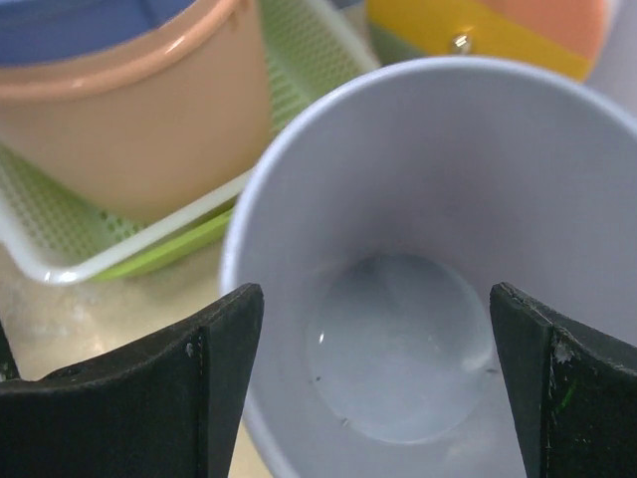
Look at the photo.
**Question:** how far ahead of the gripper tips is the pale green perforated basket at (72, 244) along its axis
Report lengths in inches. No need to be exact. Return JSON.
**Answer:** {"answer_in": 6}

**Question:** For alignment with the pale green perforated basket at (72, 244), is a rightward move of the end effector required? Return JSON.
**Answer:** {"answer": false}

